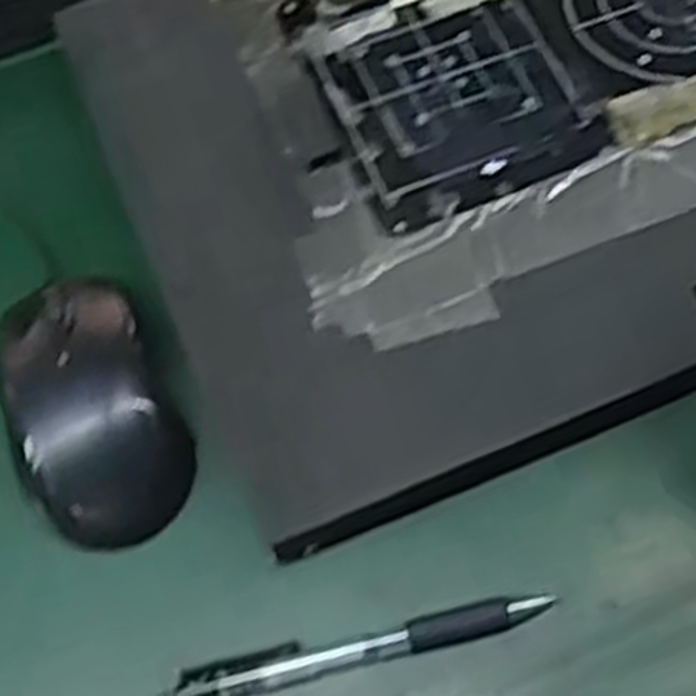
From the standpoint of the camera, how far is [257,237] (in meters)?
0.441

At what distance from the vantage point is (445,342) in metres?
0.419

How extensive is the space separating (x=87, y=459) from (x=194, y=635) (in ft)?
0.245

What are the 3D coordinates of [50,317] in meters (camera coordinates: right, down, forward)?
(-0.113, -0.011, 0.431)

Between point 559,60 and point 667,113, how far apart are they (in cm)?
5.0

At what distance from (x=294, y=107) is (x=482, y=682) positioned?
0.789 ft

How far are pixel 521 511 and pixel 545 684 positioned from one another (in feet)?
0.217

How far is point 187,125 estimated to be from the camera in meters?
0.462

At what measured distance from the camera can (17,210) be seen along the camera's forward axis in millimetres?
482

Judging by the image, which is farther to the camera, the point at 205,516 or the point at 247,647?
the point at 205,516

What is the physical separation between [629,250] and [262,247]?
0.464 ft

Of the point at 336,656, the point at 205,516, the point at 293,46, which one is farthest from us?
the point at 293,46

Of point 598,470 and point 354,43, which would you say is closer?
point 598,470

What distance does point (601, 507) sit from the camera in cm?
41.7

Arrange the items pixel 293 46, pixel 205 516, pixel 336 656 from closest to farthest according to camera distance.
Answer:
pixel 336 656
pixel 205 516
pixel 293 46

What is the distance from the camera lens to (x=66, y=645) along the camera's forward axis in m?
0.406

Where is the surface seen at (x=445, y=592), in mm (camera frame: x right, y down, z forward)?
(36, 89, 402)

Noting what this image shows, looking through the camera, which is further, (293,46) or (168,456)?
(293,46)

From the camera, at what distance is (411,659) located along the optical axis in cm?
38.8

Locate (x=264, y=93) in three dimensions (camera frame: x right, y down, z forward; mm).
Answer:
(-34, -105, 469)

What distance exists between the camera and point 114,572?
41.8 cm

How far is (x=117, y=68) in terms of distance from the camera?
0.477 meters

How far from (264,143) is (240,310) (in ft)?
0.245
